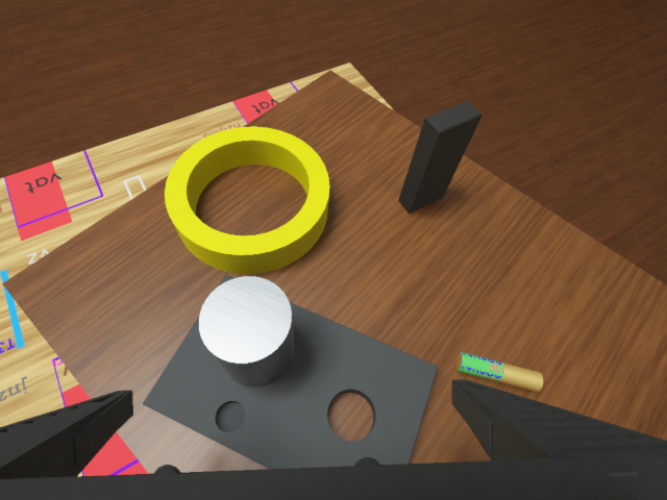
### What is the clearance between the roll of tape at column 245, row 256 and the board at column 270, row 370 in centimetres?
0.6 cm.

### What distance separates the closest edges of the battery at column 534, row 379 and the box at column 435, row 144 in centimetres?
9.8 cm.

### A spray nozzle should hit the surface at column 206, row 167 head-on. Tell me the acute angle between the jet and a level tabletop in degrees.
0 deg.

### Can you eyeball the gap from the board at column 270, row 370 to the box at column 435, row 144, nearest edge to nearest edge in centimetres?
9.5 cm.

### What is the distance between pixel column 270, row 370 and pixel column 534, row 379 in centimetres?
14.0 cm.

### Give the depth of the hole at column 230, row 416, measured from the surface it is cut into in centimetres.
0.5 cm.

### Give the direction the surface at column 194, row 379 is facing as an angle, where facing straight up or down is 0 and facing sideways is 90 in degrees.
0 deg.

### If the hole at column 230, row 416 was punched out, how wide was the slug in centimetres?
1.5 cm.

